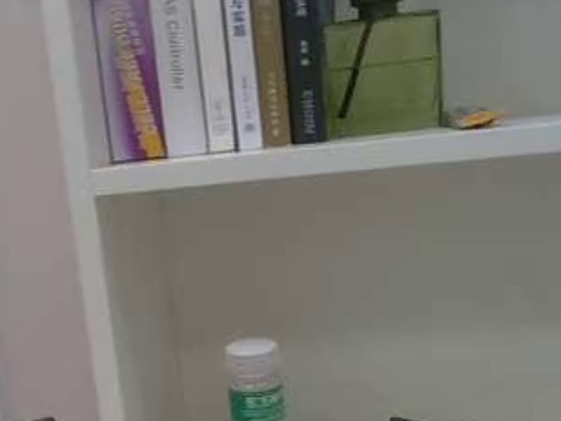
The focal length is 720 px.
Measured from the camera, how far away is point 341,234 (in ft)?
2.390

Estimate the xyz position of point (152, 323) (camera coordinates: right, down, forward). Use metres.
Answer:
(-0.114, 0.101, 0.627)

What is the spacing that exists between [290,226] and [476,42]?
0.242 meters

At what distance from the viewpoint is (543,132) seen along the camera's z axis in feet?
1.553

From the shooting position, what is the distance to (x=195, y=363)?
0.748 m

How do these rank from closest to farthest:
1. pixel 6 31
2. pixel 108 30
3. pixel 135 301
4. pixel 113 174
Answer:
1. pixel 113 174
2. pixel 108 30
3. pixel 135 301
4. pixel 6 31

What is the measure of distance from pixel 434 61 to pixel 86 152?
27.9 centimetres

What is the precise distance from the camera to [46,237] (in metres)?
0.742

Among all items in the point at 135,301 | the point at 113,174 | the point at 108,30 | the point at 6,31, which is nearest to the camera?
the point at 113,174

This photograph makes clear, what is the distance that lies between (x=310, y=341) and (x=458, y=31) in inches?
12.98

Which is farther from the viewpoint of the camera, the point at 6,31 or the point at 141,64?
the point at 6,31

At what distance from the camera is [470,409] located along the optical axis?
0.748 metres

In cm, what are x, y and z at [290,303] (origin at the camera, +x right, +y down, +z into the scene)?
(0.9, 9.6, 73.8)

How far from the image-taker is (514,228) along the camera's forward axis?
72.5 cm

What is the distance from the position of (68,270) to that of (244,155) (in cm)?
34.9

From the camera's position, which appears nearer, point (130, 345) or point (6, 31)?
point (130, 345)

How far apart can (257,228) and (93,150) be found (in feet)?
0.866

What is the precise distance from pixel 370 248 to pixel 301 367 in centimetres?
14.2

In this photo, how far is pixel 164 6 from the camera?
1.716 feet

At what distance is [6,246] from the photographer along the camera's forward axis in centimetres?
74.6

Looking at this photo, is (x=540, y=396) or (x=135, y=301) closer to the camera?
(x=135, y=301)

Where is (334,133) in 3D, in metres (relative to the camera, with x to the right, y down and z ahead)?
(0.042, -0.061, 0.592)

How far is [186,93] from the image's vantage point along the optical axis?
0.530m
